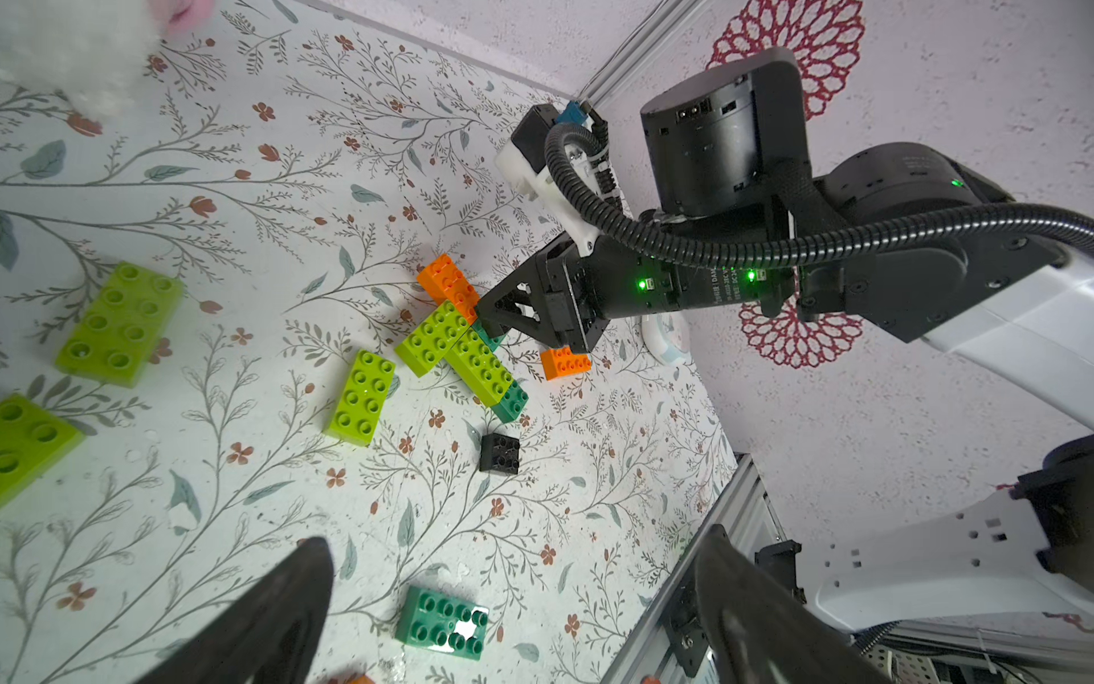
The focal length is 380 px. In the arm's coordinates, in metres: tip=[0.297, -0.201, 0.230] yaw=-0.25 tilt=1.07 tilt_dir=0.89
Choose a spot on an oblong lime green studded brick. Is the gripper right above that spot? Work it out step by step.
Oblong lime green studded brick: at (355, 419)
Spot straight below the gripper: (310, 544)
Offset right in the picture ≈ 0.008 m
Offset up in the picture ≈ 0.077 m
Picture right, in the arm's axes = (cos(yaw), sin(yaw)) = (cos(-0.25), sin(-0.25)) = (0.969, -0.247)
Picture up, in the arm's axes = (-sin(yaw), cos(yaw)) = (0.247, 0.969)
Move = offset right × picture right + offset up × picture up = 0.008 × (0.969, -0.247) + 0.077 × (0.247, 0.969) = (0.027, 0.073) m
New position = tip + move = (0.297, -0.201) + (0.027, 0.073) = (0.324, -0.128) m
Length of the move = √(0.027² + 0.073²) = 0.078 m
Lined up (within 0.02 m)? 0.078 ≥ 0.02, so no
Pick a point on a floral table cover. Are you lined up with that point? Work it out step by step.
Floral table cover: at (290, 172)
Spot straight below the gripper: (310, 544)
Offset right in the picture ≈ -0.076 m
Offset up in the picture ≈ 0.271 m
Picture right, in the arm's axes = (cos(yaw), sin(yaw)) = (cos(-0.25), sin(-0.25)) = (0.969, -0.247)
Picture up, in the arm's axes = (-sin(yaw), cos(yaw)) = (0.247, 0.969)
Move = offset right × picture right + offset up × picture up = -0.076 × (0.969, -0.247) + 0.271 × (0.247, 0.969) = (-0.007, 0.281) m
New position = tip + move = (0.297, -0.201) + (-0.007, 0.281) = (0.290, 0.080) m
Length of the move = √((-0.007)² + 0.281²) = 0.281 m
Lined up (within 0.02 m)? 0.281 ≥ 0.02, so no
